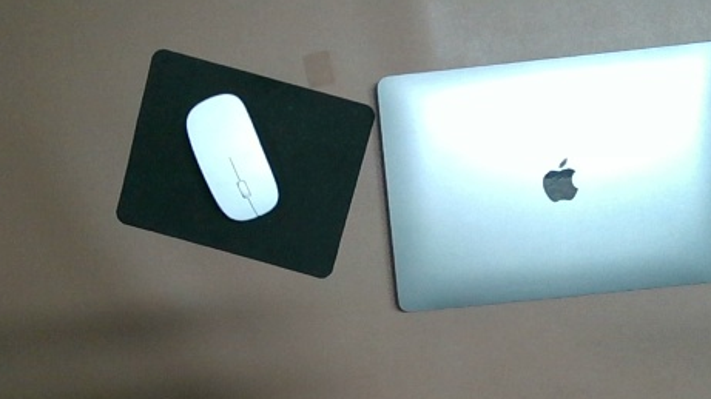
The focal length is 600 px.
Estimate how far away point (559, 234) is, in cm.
53.3
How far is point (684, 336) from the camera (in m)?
0.547
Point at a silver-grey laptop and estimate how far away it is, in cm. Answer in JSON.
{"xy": [563, 177], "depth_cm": 52.6}
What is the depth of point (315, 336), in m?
0.560
